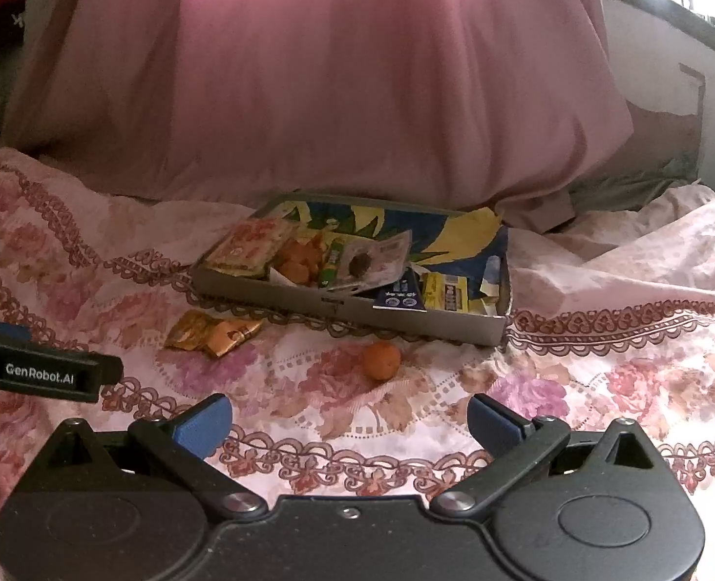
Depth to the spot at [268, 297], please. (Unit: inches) About 14.7 in.
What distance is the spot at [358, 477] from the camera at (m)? About 0.226 m.
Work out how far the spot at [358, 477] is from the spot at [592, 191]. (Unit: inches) About 26.2 in.
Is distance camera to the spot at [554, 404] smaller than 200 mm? No.
